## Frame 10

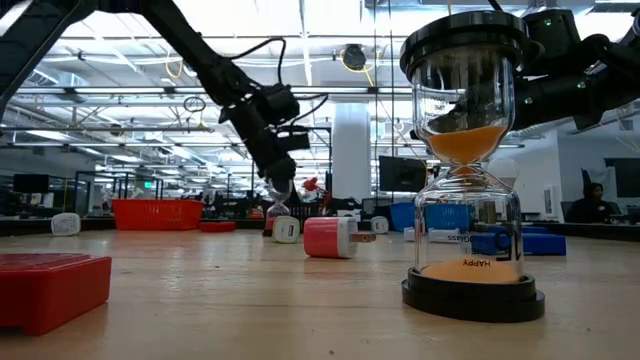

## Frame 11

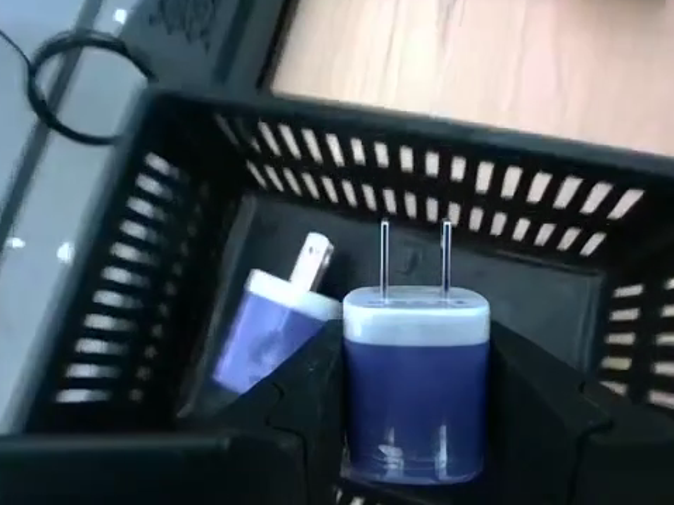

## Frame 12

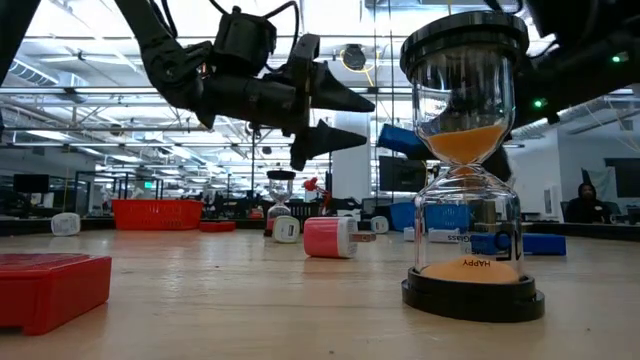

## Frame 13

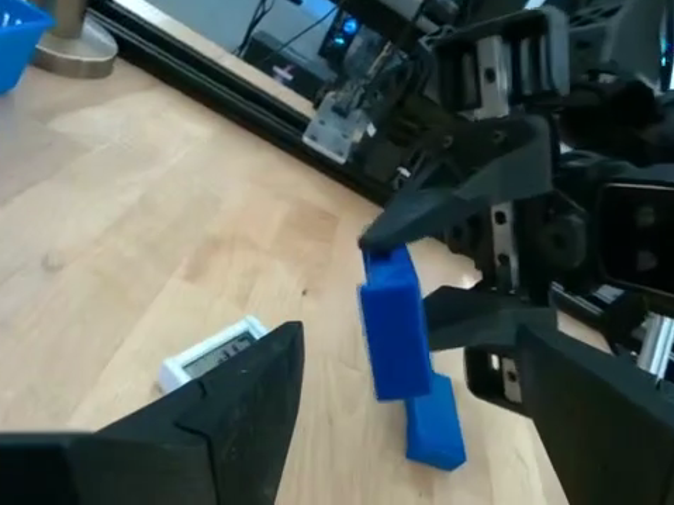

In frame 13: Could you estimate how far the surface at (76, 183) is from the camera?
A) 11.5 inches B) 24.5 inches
A
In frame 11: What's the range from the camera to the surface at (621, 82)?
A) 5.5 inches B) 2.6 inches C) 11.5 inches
A
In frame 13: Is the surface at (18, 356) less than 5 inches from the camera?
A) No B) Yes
A
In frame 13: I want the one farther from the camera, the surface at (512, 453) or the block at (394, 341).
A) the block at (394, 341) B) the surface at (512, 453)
B
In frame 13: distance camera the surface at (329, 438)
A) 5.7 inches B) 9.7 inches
B
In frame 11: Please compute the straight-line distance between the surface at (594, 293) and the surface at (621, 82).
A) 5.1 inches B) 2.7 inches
B
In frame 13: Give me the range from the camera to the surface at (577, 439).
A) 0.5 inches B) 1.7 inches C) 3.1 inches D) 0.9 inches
C
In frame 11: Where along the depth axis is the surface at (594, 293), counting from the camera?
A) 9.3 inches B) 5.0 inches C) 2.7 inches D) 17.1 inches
B
